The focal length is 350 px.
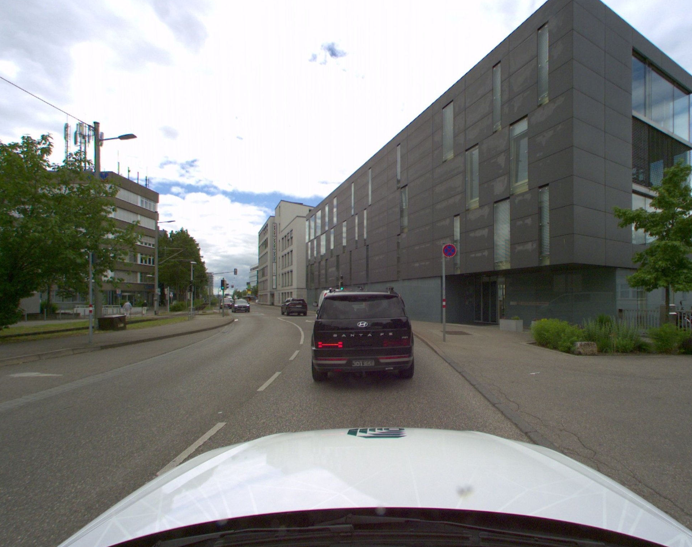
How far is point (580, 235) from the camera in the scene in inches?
489

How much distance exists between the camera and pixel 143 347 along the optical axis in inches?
480

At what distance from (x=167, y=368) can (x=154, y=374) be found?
759mm

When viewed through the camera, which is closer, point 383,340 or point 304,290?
point 383,340

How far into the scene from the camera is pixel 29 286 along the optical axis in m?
12.3

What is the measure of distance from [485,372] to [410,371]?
1.47 metres

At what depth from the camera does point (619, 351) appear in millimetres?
9044

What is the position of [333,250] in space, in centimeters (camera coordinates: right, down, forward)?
(-118, -244, 3846)

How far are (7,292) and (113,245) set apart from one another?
325 centimetres

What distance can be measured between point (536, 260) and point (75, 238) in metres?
16.6

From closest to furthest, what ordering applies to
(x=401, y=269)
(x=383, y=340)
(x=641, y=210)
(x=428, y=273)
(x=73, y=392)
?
(x=383, y=340) < (x=73, y=392) < (x=641, y=210) < (x=428, y=273) < (x=401, y=269)

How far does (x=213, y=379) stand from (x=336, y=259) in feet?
102

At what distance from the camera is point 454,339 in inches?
437

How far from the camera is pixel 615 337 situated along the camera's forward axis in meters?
9.28

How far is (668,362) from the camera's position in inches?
286

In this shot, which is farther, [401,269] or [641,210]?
[401,269]

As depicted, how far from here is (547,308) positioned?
54.5 feet

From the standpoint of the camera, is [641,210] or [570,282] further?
[570,282]

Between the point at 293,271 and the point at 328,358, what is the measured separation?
5362 cm

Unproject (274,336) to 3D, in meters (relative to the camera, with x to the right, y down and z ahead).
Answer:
(-2.98, 2.65, 14.84)

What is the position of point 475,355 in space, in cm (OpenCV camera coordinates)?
(323, 201, 832)

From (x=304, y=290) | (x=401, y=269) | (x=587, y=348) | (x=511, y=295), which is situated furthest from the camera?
(x=304, y=290)

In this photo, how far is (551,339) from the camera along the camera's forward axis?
9.67 meters
